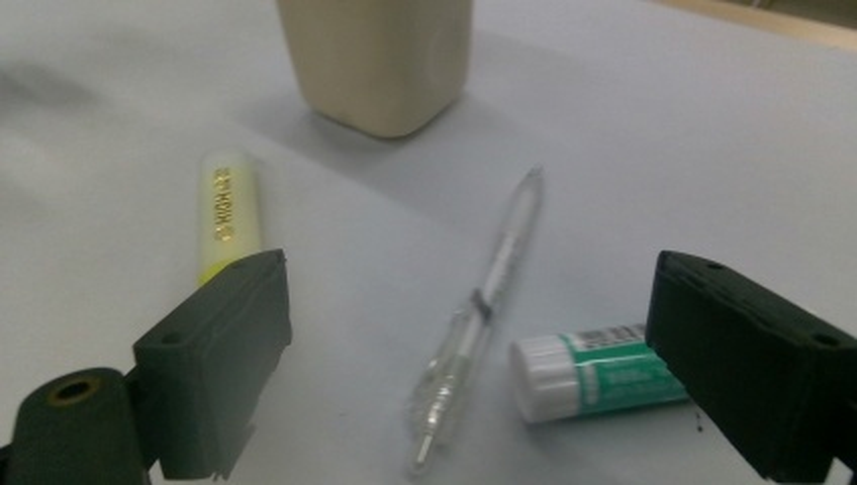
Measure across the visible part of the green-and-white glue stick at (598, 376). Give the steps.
True size ≈ 2.4 cm
Edges: (592, 330), (604, 412)
Size in the image = √((604 − 592)² + (412 − 330)²) = 83 px
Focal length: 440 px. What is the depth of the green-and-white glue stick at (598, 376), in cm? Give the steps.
Distance from the camera = focal length × true size / size in the image = 440 × 2.4 / 83 = 12.7 cm
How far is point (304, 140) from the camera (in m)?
0.242
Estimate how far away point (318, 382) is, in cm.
15.1
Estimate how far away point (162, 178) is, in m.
0.224
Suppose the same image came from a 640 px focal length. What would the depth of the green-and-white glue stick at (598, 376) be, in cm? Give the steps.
Distance from the camera = focal length × true size / size in the image = 640 × 2.4 / 83 = 18.5 cm
